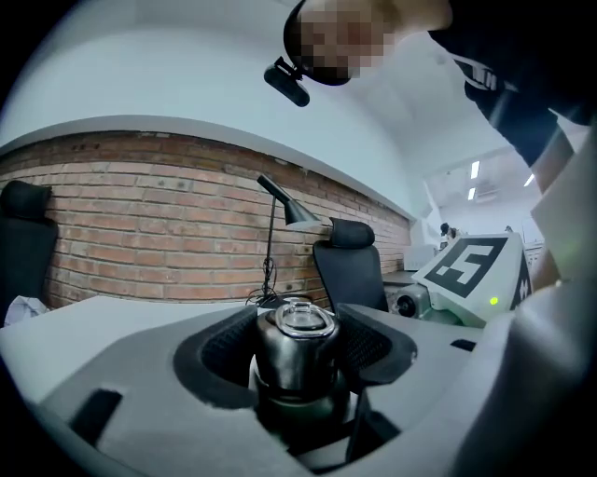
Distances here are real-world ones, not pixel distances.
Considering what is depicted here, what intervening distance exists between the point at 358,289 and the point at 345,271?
0.407 feet

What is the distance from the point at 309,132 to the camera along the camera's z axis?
679 mm

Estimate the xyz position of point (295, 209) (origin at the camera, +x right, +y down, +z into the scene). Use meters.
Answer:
(-0.013, -0.107, 0.533)

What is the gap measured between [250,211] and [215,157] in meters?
0.299

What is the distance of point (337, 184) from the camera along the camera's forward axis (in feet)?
3.098

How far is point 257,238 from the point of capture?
59.2 cm

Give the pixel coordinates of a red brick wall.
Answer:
[141, 232]

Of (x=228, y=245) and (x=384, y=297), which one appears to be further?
(x=384, y=297)

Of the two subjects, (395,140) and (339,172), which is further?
(395,140)

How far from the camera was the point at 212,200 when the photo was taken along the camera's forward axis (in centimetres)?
50.6

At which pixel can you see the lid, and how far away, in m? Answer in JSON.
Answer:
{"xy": [296, 359], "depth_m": 0.077}

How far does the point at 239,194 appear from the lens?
1.876ft

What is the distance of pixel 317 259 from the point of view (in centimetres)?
62.7

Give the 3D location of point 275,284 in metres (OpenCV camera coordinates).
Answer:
(-0.103, 0.216, 0.607)

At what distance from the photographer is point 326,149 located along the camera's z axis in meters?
0.729

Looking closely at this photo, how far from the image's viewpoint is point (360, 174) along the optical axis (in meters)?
0.891

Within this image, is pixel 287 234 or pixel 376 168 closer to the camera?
pixel 287 234

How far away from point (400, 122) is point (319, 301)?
119.61 inches

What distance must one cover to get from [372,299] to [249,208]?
31.25 inches
